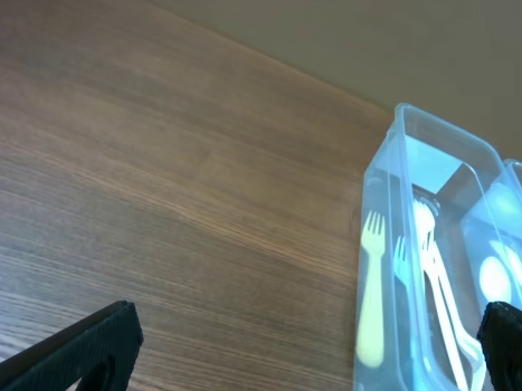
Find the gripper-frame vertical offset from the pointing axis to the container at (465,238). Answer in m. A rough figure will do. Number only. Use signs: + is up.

-0.17

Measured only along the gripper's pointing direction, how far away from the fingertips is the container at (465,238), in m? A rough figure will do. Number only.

0.29

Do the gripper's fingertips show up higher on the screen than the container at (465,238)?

no

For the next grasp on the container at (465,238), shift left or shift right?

right

